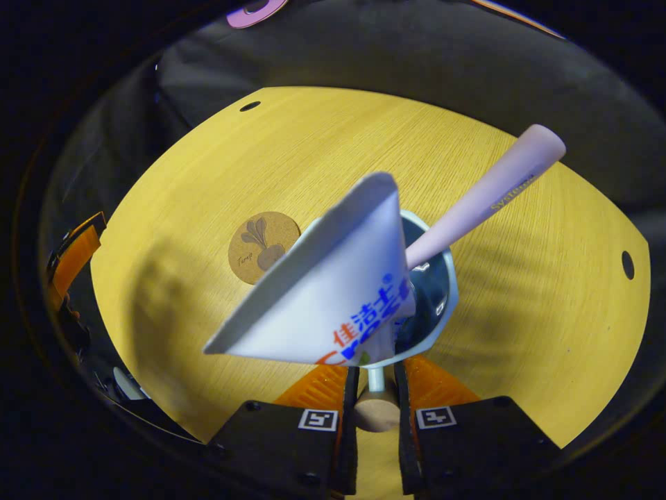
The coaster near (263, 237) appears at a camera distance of 23.0 centimetres.
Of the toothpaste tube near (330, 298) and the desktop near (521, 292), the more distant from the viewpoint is the desktop.
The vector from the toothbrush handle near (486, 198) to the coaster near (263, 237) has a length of 21.7 centimetres.
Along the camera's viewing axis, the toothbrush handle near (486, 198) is 4.5 centimetres out.
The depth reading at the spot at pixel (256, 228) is 23.8 centimetres.
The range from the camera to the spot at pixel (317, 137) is 29.8 centimetres.
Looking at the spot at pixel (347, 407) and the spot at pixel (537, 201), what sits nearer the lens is the spot at pixel (347, 407).
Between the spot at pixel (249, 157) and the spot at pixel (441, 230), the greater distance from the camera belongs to the spot at pixel (249, 157).
